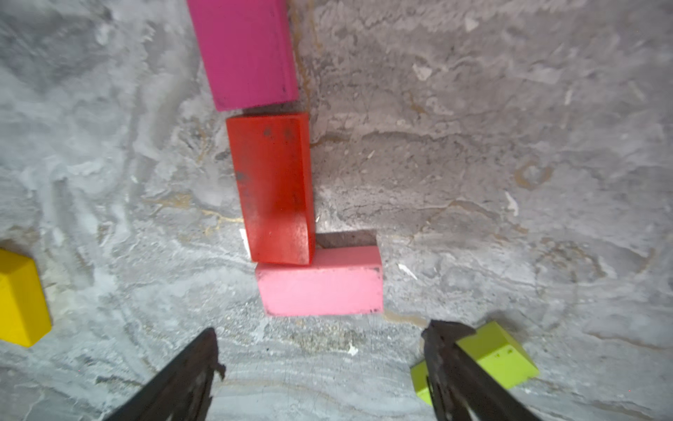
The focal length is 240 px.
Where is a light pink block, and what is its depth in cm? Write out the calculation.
Location: (320, 287)
Edge pixels: (257, 285), (382, 278)
Span in the image = √((382 − 257)² + (285 − 278)²) = 125 px
Actual span ≈ 5.9 cm
Distance = focal length × actual span ÷ span in the image = 240 × 5.9 ÷ 125 = 11.3 cm
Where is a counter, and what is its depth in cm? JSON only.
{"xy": [510, 146], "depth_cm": 9.5}
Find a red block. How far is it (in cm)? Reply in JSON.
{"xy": [272, 186], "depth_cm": 9.3}
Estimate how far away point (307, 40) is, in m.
0.085
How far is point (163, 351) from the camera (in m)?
0.162
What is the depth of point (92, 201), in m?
0.119
